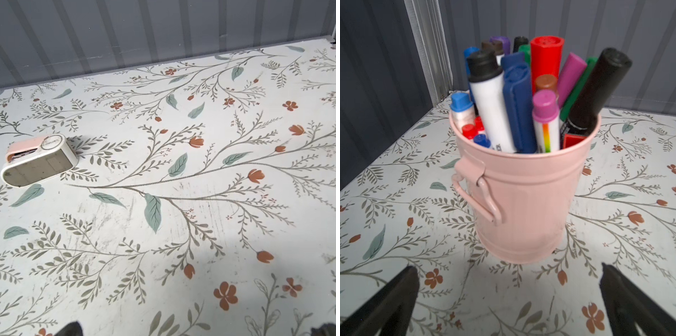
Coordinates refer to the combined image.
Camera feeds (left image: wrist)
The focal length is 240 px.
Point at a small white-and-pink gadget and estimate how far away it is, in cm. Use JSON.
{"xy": [38, 161], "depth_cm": 22.8}
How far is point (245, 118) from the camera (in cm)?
27.1
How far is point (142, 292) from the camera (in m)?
0.17
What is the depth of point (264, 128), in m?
0.26
